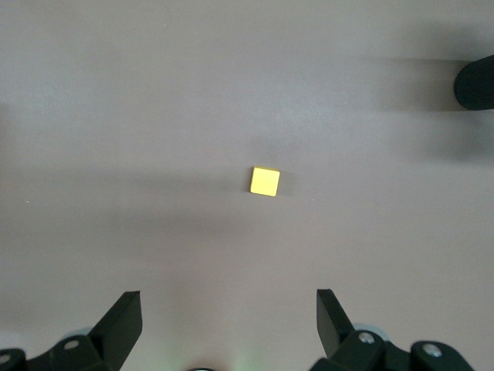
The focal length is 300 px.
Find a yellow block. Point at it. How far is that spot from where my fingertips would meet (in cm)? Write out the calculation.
Where the fingertips would meet: at (229, 295), depth ≈ 16.4 cm
Yellow block: at (265, 178), depth ≈ 58.0 cm
Forward = object depth - fingertip depth = 58.0 - 16.4 = 41.6 cm
Right of the fingertips ≈ 4.2 cm
Down from the fingertips ≈ -7.6 cm
Distance = √(forward² + right² + down²) = √(41.6² + 4.2² + (-7.6)²) = 42.5 cm
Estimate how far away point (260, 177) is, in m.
0.580
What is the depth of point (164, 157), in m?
0.620
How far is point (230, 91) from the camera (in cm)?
59.6
